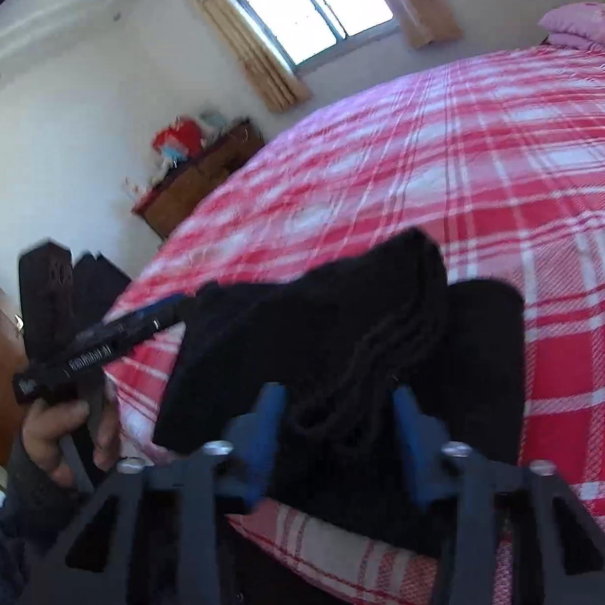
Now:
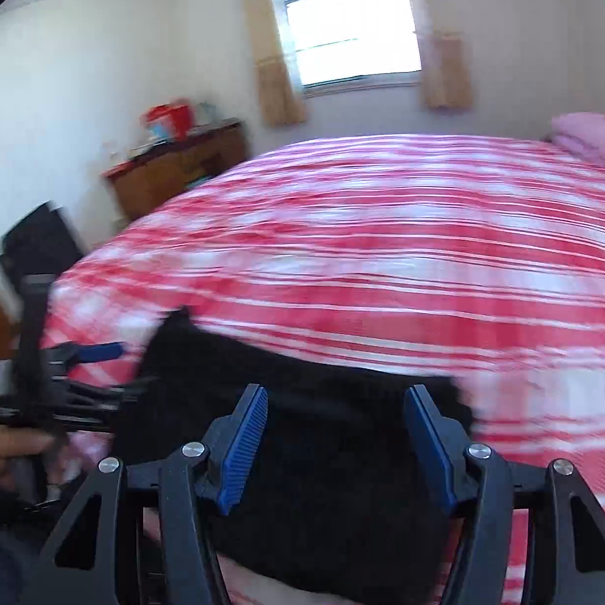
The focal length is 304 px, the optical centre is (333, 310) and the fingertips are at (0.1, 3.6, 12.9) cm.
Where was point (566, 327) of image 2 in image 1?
[604, 191]
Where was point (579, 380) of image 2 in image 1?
out of view
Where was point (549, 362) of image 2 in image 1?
[594, 226]
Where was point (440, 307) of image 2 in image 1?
[468, 204]
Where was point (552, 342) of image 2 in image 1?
[593, 207]
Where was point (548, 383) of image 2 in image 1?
[598, 246]
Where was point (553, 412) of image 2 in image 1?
out of view
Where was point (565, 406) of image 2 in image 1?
out of view
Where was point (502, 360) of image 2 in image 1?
[542, 236]
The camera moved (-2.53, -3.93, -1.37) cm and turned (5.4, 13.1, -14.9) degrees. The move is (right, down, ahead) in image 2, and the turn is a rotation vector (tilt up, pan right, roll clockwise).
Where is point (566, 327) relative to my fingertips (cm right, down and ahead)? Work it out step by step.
In image 1: (604, 191)
Lens distortion: too large to triangulate
Depth ≈ 21.3 cm
Right of the camera ≈ 21.0 cm
Down from the camera ≈ 1.6 cm
Offset = (right, down, depth) − fingertips = (21.0, 1.6, 21.3) − (0.1, 3.6, 12.9) = (20.9, -2.0, 8.4) cm
Between the fingers? no
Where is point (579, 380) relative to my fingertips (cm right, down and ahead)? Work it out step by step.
In image 1: out of view, so can't triangulate
Depth ≈ 16.3 cm
Right of the camera ≈ 18.1 cm
Down from the camera ≈ 5.2 cm
Offset = (right, down, depth) − fingertips = (18.1, 5.2, 16.3) − (0.1, 3.6, 12.9) = (18.0, 1.6, 3.4) cm
Between the fingers? no
